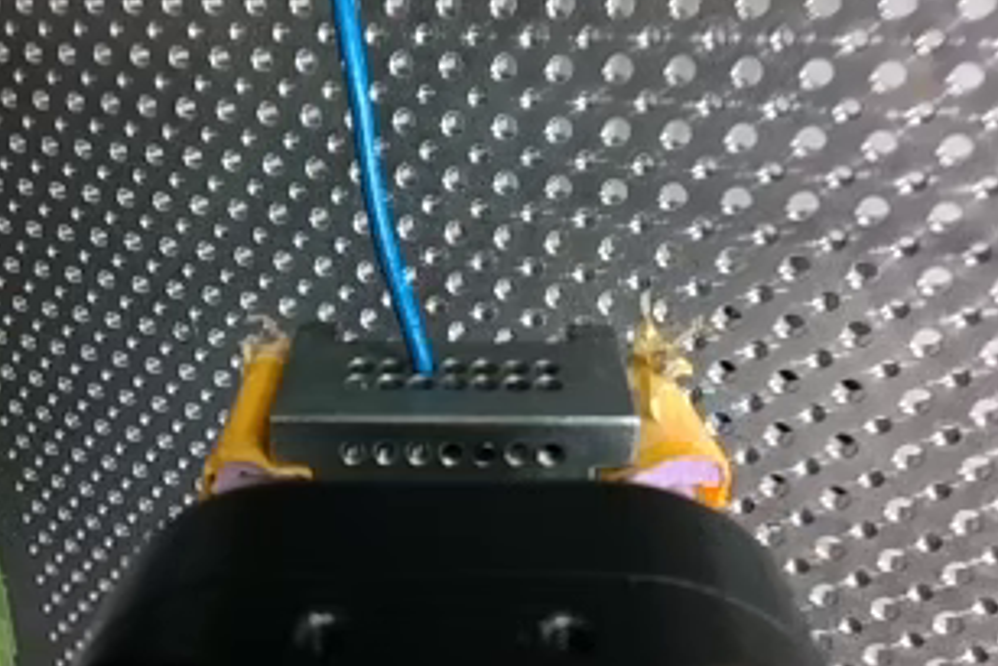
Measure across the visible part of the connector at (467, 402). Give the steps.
Real size ≈ 4.4 cm
Edges: (271, 402), (635, 402)
Size in the image = 635 - 271 = 364 px
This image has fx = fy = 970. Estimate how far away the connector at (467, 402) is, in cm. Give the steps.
Distance = focal length * real size / size in the image = 970 * 4.4 / 364 = 11.7 cm
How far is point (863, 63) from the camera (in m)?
0.279
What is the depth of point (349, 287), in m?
0.386
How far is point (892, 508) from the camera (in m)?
0.321
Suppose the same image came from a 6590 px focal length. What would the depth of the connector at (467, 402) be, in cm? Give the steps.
Distance = focal length * real size / size in the image = 6590 * 4.4 / 364 = 79.7 cm
